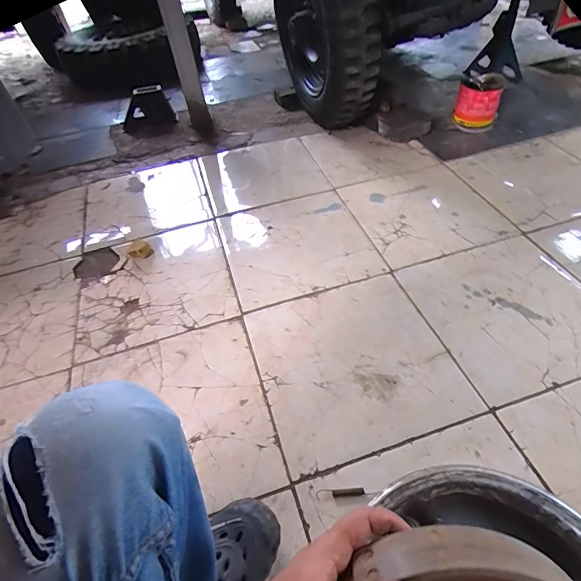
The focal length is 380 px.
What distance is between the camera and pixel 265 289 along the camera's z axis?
38.16 inches

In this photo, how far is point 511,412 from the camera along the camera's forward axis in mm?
719

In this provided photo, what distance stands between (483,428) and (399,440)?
6.12 inches

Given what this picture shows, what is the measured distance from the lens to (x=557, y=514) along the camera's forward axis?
0.346 metres

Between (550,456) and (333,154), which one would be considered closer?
(550,456)

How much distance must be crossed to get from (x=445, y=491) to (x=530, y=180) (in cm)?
114.9

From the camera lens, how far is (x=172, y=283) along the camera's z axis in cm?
101.3

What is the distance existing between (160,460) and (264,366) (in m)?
0.504

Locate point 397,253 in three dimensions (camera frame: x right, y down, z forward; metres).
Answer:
(0.288, -0.100, 1.025)

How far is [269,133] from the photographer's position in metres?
1.530

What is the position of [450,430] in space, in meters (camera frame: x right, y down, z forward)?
(0.296, 0.261, 0.703)

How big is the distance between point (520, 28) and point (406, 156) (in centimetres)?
129.9

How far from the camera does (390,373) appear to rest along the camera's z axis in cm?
79.2

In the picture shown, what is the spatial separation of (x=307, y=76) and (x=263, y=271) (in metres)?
0.917

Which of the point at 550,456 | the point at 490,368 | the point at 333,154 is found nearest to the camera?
the point at 550,456

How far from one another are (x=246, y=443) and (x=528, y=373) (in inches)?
22.93

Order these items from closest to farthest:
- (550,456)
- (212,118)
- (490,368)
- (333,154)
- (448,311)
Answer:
(550,456)
(490,368)
(448,311)
(333,154)
(212,118)

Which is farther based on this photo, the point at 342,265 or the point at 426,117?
the point at 426,117

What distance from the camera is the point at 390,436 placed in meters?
0.705

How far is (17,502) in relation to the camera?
0.892ft

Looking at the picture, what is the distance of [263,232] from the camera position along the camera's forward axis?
3.689 ft

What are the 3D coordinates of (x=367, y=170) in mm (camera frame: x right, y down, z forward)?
(266, -413, 1303)
